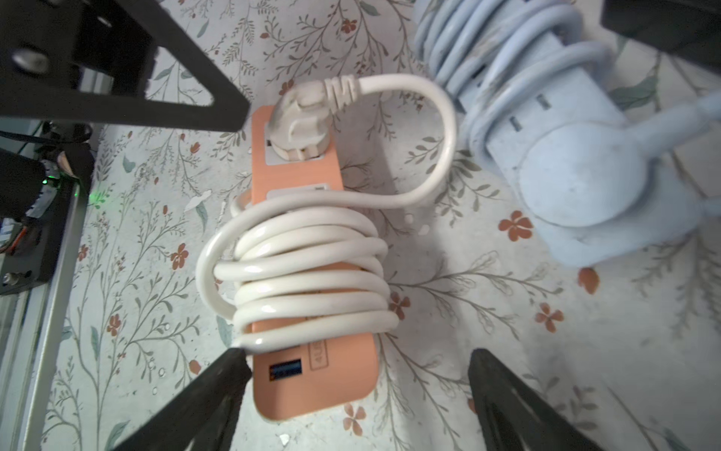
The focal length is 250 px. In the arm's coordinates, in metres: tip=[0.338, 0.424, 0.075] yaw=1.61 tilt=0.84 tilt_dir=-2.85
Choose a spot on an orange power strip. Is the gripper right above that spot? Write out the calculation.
Orange power strip: pixel (311, 396)
Where the gripper would land: (360, 363)
Error right in the picture: about -0.016 m
Error up in the picture: about -0.009 m
Picture right, in the arm's axes = (cos(yaw), sin(yaw)) = (cos(1.61), sin(1.61)) = (-0.039, 0.999)
Picture up, in the arm's axes = (-sin(yaw), cos(yaw)) = (-0.999, -0.039)
Move = error right * picture right + error up * picture up = -0.016 * (-0.039, 0.999) + (-0.009) * (-0.999, -0.039) = (0.010, -0.016) m
Goal = tip + move = (0.338, 0.424) + (0.010, -0.016) = (0.348, 0.408) m
Length of the move = sqrt(0.010^2 + (-0.016)^2) = 0.019 m
Lined up (within 0.02 m)? 0.019 < 0.02, so yes
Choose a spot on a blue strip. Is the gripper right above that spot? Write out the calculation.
Blue strip: pixel (577, 175)
Where the gripper would land: (360, 363)
Error right in the picture: about 0.085 m
Error up in the picture: about 0.063 m
Picture right, in the arm's axes = (cos(yaw), sin(yaw)) = (cos(1.61), sin(1.61)) = (-0.039, 0.999)
Picture up, in the arm's axes = (-sin(yaw), cos(yaw)) = (-0.999, -0.039)
Move = error right * picture right + error up * picture up = 0.085 * (-0.039, 0.999) + 0.063 * (-0.999, -0.039) = (-0.066, 0.082) m
Goal = tip + move = (0.338, 0.424) + (-0.066, 0.082) = (0.272, 0.506) m
Length of the move = sqrt((-0.066)^2 + 0.082^2) = 0.105 m
Lined up (within 0.02 m)? 0.105 >= 0.02, so no
